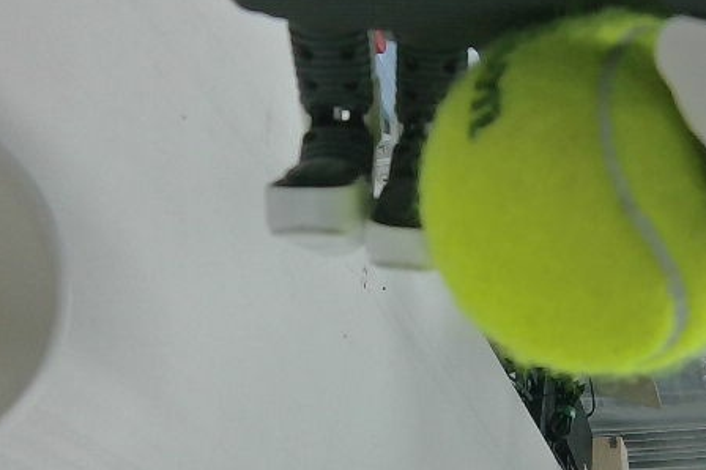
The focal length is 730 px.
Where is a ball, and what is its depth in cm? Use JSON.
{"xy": [588, 193], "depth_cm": 9.6}
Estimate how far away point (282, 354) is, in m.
0.50
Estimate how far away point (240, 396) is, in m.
0.45
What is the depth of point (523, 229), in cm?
9.9
